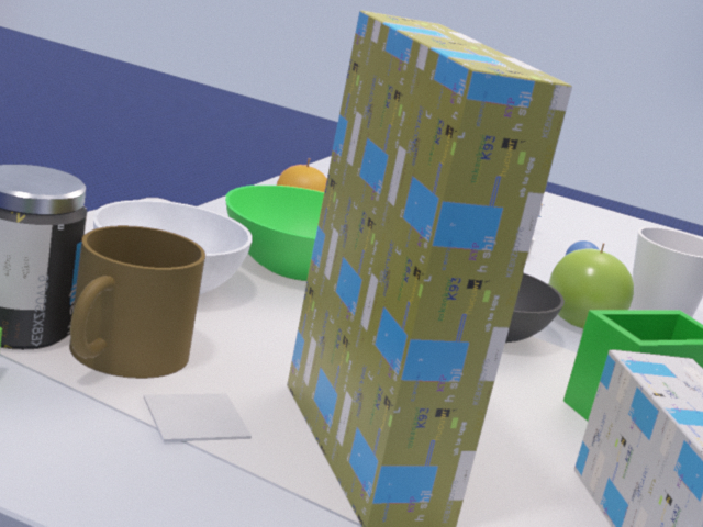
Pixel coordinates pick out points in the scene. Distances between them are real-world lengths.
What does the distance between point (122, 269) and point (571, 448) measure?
0.353m

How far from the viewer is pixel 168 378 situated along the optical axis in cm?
77.3

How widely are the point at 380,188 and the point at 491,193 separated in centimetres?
9.7

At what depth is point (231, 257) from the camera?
0.889 m

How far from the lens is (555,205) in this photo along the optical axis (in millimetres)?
1501

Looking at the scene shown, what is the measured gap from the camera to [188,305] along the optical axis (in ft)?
2.521

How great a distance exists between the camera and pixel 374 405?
63.4cm

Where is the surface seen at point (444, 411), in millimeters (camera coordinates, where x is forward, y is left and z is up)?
(616, -54, -86)

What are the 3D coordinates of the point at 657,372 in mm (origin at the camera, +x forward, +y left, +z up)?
(702, -204, -73)

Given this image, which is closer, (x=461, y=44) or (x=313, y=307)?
(x=461, y=44)

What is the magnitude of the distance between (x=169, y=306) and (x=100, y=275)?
52mm

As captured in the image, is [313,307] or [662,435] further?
[313,307]

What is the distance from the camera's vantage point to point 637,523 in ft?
2.166

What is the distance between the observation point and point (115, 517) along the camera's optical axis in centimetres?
60.5

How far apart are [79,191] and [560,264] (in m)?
0.486

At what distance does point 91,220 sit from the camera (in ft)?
3.475
